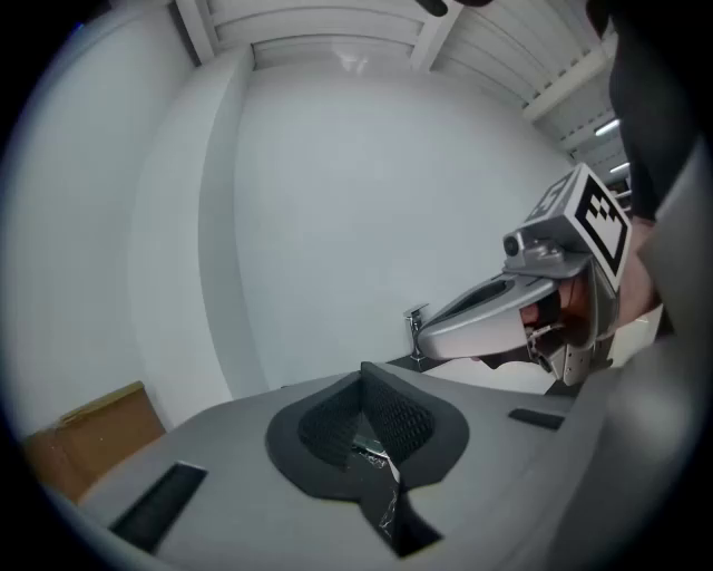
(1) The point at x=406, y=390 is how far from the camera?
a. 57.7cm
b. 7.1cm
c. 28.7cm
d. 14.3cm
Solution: b.
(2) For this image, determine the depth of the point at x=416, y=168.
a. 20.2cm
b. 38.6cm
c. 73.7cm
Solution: b.
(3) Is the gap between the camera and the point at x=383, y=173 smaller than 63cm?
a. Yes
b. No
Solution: a.
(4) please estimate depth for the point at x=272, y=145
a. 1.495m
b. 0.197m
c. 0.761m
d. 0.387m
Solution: d.
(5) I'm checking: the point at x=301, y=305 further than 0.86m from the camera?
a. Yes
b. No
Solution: b.
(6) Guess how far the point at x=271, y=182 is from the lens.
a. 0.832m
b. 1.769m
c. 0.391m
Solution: c.
